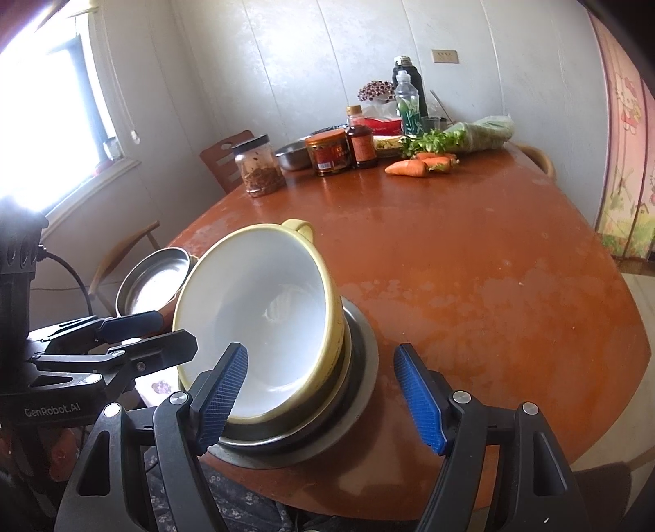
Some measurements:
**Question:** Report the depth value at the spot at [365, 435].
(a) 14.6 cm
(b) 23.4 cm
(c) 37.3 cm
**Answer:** a

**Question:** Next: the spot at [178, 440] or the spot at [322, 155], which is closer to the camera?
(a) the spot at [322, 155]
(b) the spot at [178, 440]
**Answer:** b

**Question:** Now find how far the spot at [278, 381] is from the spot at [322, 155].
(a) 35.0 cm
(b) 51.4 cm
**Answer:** b

